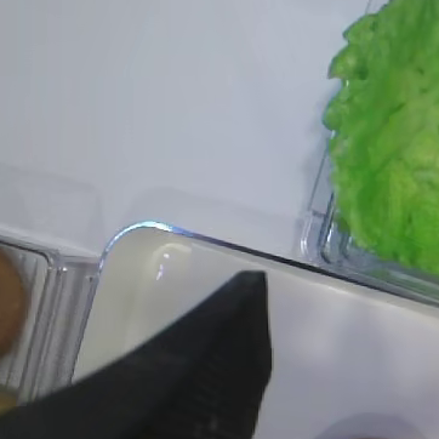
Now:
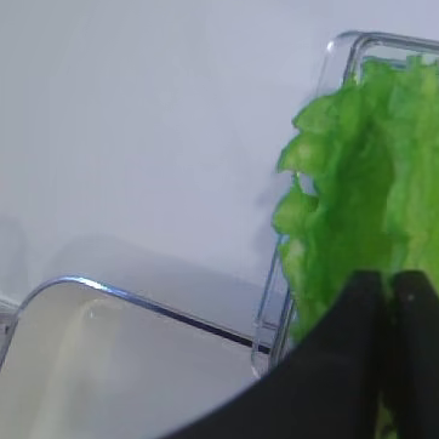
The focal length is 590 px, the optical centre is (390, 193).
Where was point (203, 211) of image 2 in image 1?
[253, 162]
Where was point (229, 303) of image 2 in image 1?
[283, 241]
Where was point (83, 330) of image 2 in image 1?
[157, 273]
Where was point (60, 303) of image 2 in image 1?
[136, 250]
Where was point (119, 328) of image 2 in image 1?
[188, 269]
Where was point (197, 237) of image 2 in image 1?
[250, 185]
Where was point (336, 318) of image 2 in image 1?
on the gripper
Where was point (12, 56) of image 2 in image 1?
[73, 37]
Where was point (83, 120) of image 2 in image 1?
[141, 89]
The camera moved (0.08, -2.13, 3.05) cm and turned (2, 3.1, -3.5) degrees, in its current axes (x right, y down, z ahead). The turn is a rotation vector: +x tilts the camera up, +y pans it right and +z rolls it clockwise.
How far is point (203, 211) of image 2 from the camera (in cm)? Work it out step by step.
Match in image 1: (253, 162)
Lens distortion: small
Without the rotation = (253, 162) rotated by (-2, -3.1, 3.5) degrees = (221, 173)
Disparity in y = 173 - 211 = -38 px
Pixels from centre = 173 - 193 = -20 px
Depth = (focal length * move down - pixels from centre * move ahead) / disparity = (590 * (-2.13) - (-20) * 3.05) / (-38) = (-1256.7 - (-61)) / (-38) = -1195.7 / (-38) = 31.5 cm
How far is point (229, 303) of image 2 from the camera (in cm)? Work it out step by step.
Match in image 1: (283, 241)
Lens distortion: small
Without the rotation = (283, 241) rotated by (-2, -3.1, 3.5) degrees = (246, 255)
Disparity in y = 255 - 303 = -48 px
Pixels from centre = 255 - 193 = 62 px
Depth = (focal length * move down - pixels from centre * move ahead) / disparity = (590 * (-2.13) - 62 * 3.05) / (-48) = (-1256.7 - 189.1) / (-48) = -1445.8 / (-48) = 30.1 cm
